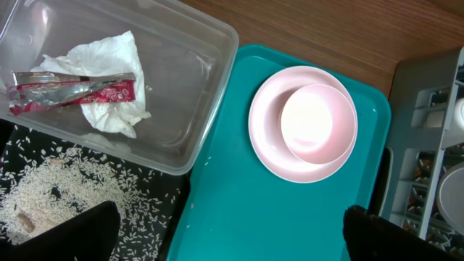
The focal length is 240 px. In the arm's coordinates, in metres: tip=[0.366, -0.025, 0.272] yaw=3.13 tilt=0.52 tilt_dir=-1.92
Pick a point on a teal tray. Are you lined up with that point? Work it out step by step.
Teal tray: pixel (258, 217)
Where the gripper would land: (199, 157)
Error right in the picture ≈ 0.097 m
Error up in the picture ≈ -0.096 m
Picture right, in the arm's axes = (cos(yaw), sin(yaw)) = (cos(3.13), sin(3.13)) = (-1.000, 0.012)
Picture up, in the arm's axes = (-sin(yaw), cos(yaw)) = (-0.012, -1.000)
Move = error right × picture right + error up × picture up = 0.097 × (-1.000, 0.012) + (-0.096) × (-0.012, -1.000) = (-0.096, 0.097) m
New position = tip + move = (0.366, -0.025) + (-0.096, 0.097) = (0.270, 0.072) m
Length of the move = √((-0.096)² + 0.097²) = 0.136 m
Lined up (within 0.02 m)? 0.136 ≥ 0.02, so no
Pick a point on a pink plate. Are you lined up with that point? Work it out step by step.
Pink plate: pixel (293, 170)
Where the gripper would land: (199, 157)
Error right in the picture ≈ 0.152 m
Error up in the picture ≈ -0.019 m
Picture right, in the arm's axes = (cos(yaw), sin(yaw)) = (cos(3.13), sin(3.13)) = (-1.000, 0.012)
Picture up, in the arm's axes = (-sin(yaw), cos(yaw)) = (-0.012, -1.000)
Move = error right × picture right + error up × picture up = 0.152 × (-1.000, 0.012) + (-0.019) × (-0.012, -1.000) = (-0.152, 0.021) m
New position = tip + move = (0.366, -0.025) + (-0.152, 0.021) = (0.214, -0.004) m
Length of the move = √((-0.152)² + 0.021²) = 0.153 m
Lined up (within 0.02 m)? 0.153 ≥ 0.02, so no
